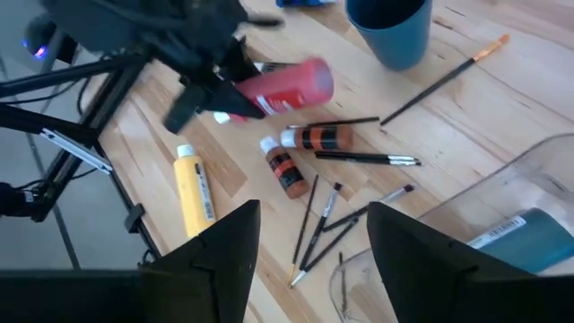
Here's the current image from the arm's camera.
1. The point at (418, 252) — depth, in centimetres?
7.1 cm, roughly.
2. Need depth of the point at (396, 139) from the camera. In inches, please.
About 15.0 in from the camera.
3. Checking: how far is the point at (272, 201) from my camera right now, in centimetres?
It's roughly 45.3 cm from the lens.
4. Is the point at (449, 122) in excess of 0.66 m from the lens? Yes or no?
no
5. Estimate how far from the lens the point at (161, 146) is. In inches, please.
It's 23.4 in away.
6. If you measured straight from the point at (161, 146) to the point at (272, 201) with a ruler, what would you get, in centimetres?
My estimate is 28.7 cm.
